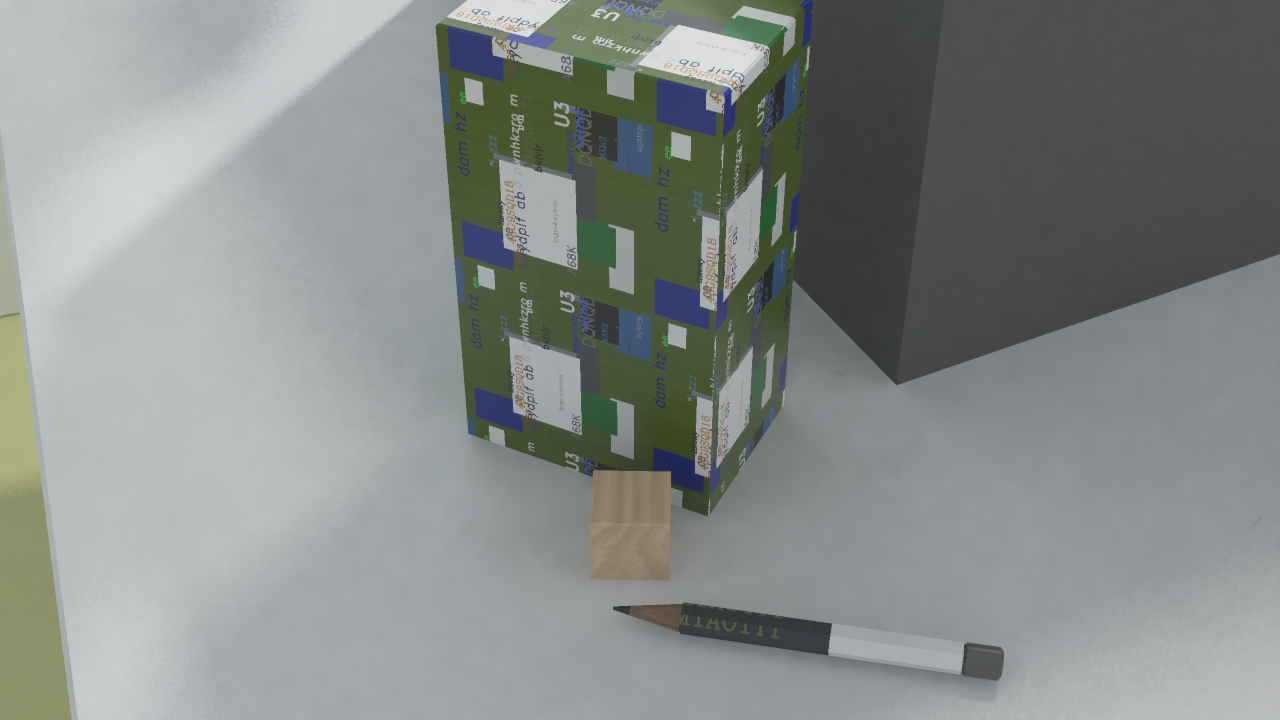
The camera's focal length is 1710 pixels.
In this picture, how far from the camera is point (296, 553)?
a) 107 cm
b) 55 cm
c) 28 cm
d) 14 cm
b
the depth at the box located at (626, 226)?
a) 51 cm
b) 36 cm
a
What is the distance between the box located at (626, 226) and the cube located at (630, 525), measured point to point?
a) 20 cm
b) 9 cm
b
Where along the depth axis is the cube located at (630, 525), counting from the camera?
a) 12 cm
b) 53 cm
c) 25 cm
b
Looking at this photo, what's the depth of point (1036, 486)?
a) 105 cm
b) 58 cm
b
In this image, is the pencil located at (825, 638) over 100 cm away from the camera?
a) No
b) Yes
a
